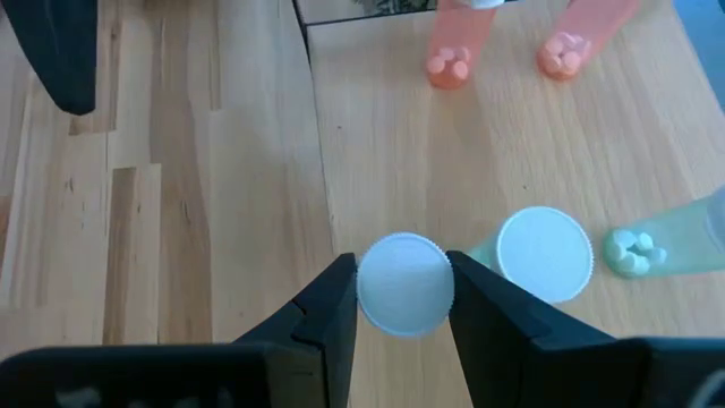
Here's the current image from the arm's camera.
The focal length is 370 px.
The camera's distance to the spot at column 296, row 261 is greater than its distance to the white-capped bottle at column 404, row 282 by 21.3 centimetres.
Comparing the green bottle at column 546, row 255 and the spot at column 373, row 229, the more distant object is the spot at column 373, row 229.
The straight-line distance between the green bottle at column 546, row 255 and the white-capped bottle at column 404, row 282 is 3.9 centimetres.
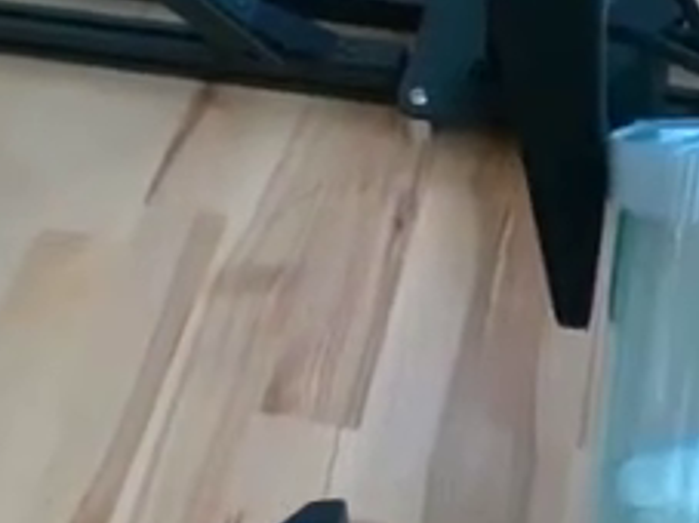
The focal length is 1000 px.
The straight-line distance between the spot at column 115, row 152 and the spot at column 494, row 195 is 19.1 centimetres.
